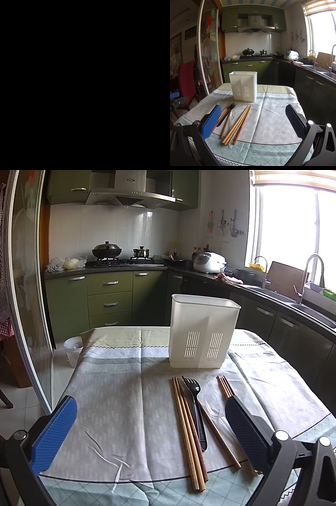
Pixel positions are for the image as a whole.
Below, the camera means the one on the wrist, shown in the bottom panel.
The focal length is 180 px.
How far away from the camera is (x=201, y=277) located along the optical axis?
145.4 cm

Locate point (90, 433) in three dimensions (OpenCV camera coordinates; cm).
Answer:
(-12.0, 15.0, 23.4)

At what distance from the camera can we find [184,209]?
1995 millimetres

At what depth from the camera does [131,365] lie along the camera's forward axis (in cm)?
40.9

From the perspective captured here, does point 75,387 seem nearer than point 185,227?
Yes

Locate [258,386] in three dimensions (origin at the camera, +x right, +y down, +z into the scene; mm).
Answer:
(217, 110, 377)

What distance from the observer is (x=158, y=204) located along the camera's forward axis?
1.75 metres

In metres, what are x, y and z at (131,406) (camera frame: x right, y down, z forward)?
(-0.064, 0.122, 0.298)

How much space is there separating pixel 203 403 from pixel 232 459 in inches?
4.97

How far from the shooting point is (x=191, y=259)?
2126 mm

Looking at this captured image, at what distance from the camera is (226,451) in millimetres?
230

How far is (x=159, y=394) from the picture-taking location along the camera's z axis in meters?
0.34

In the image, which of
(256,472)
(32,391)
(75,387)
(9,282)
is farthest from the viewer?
(32,391)

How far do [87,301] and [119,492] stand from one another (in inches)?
67.57

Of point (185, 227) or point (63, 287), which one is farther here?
point (185, 227)

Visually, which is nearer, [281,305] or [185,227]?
[281,305]

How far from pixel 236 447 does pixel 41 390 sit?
37.19 inches

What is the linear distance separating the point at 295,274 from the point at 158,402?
1564 mm

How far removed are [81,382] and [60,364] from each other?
138.5cm

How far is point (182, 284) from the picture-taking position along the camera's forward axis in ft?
5.58

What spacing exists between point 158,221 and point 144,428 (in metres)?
2.52

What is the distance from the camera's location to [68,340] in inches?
57.11

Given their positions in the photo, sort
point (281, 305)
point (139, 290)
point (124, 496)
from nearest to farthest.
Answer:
1. point (124, 496)
2. point (281, 305)
3. point (139, 290)
